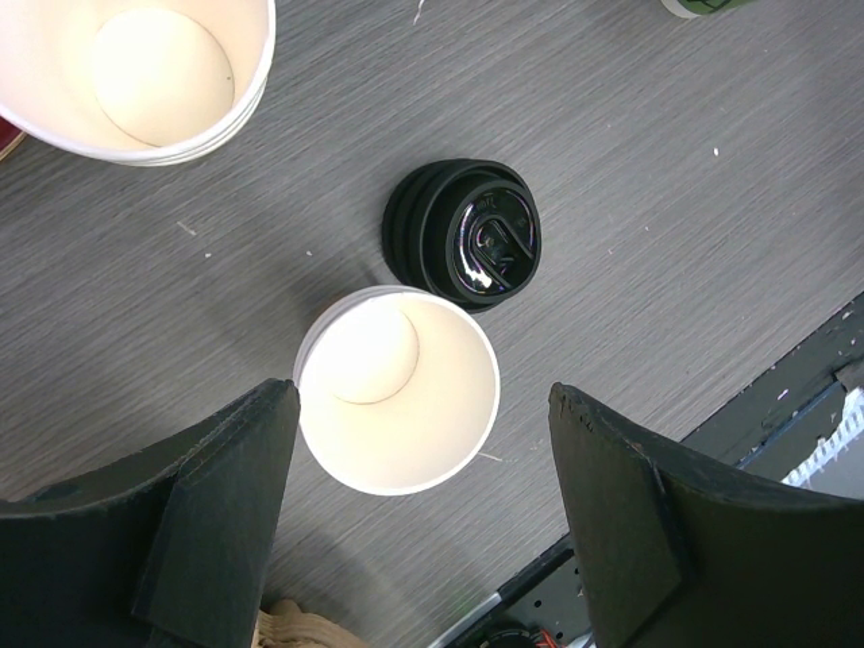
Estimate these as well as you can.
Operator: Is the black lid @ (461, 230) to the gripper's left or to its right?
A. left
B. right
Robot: B
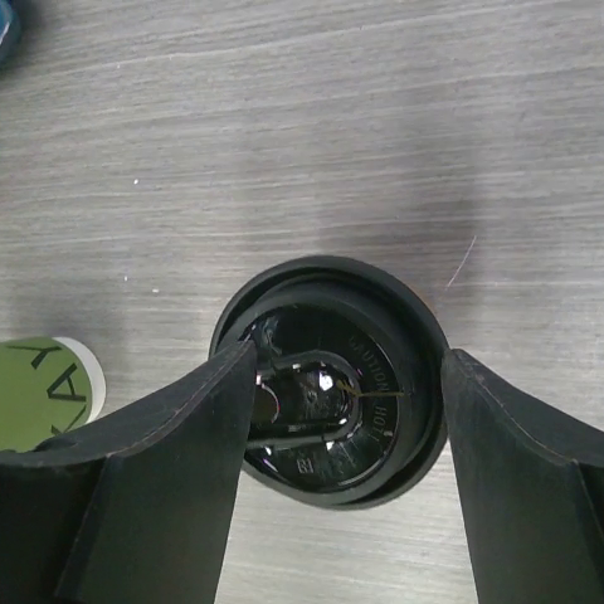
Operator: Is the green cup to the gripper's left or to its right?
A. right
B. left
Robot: B
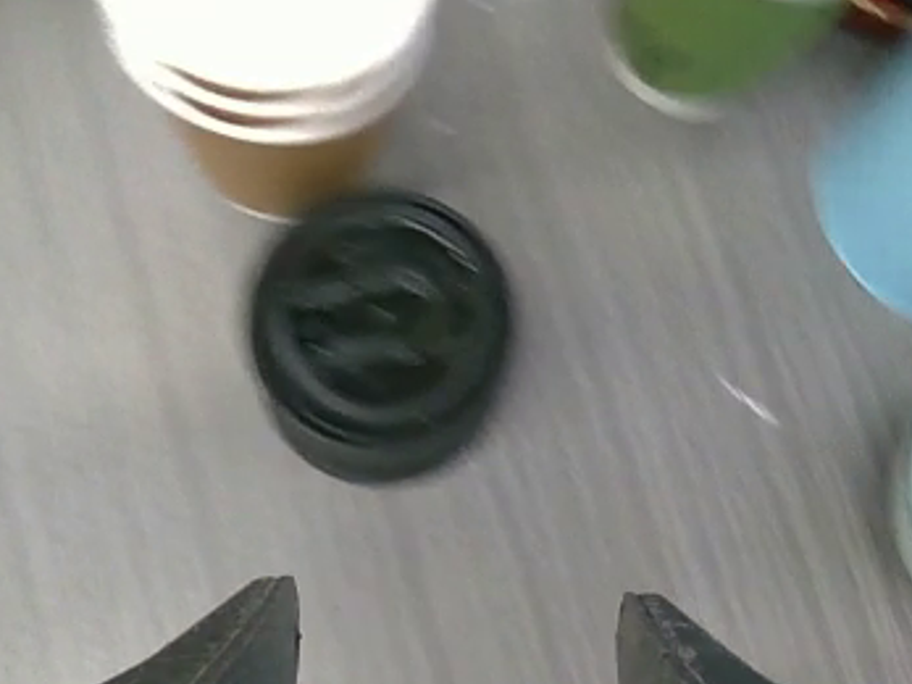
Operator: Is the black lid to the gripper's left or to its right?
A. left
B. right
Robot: A
